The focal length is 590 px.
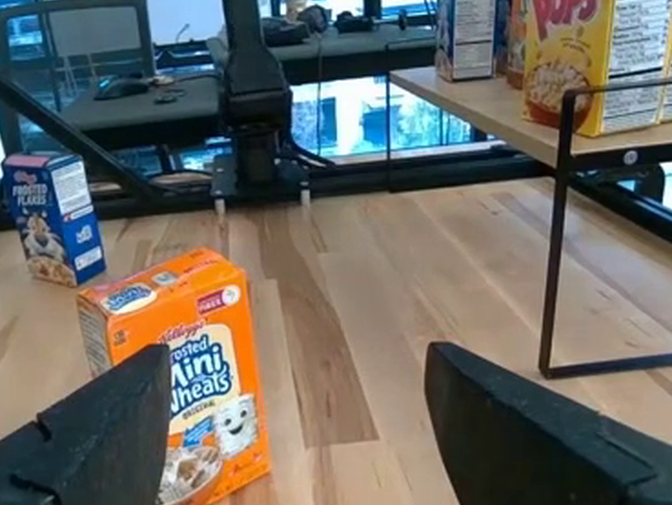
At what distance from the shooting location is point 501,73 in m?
0.608

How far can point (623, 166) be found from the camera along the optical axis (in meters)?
0.354

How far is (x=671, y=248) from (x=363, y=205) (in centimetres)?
31.3

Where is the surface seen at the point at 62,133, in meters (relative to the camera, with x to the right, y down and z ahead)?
(-0.331, -0.144, 0.681)

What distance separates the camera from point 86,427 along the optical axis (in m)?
0.068

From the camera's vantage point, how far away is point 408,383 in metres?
0.400

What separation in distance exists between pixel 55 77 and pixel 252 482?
5.867 feet

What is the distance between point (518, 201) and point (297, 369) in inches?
16.03

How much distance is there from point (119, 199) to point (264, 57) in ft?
0.857

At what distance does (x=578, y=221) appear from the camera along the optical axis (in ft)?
2.138

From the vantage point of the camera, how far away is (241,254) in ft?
2.006

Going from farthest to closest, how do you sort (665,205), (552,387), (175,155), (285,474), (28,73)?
(28,73)
(175,155)
(665,205)
(552,387)
(285,474)

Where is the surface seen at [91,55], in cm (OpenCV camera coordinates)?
(-75.6, -61.1, 175.3)

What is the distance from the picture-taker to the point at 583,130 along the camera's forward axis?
1.196 ft

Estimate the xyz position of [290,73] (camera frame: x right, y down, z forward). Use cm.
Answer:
(-9.0, -34.0, 113.4)

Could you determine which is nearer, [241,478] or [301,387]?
[241,478]

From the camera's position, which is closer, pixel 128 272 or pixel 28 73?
pixel 128 272

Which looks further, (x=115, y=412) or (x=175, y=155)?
(x=175, y=155)

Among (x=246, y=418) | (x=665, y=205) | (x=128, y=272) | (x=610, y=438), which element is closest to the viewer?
(x=610, y=438)

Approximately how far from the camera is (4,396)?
15.39 inches

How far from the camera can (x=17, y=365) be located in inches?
16.83

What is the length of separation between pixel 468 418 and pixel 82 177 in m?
0.522
